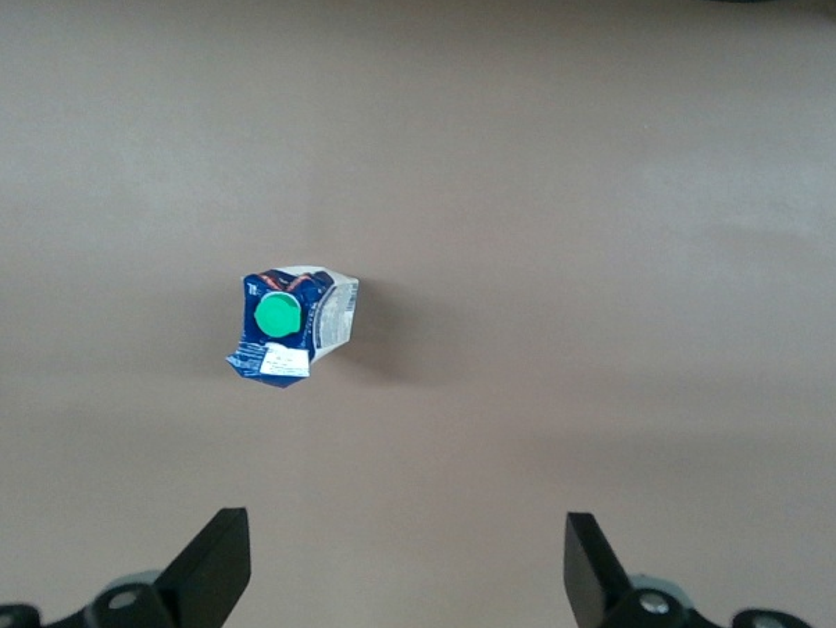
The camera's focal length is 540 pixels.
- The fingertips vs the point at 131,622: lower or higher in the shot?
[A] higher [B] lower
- [A] higher
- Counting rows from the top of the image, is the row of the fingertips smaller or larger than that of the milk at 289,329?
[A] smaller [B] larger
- [B] larger
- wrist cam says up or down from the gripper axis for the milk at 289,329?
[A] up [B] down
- [A] up
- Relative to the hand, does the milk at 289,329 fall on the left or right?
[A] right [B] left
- [B] left
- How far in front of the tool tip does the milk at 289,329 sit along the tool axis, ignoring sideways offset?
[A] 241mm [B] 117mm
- [A] 241mm
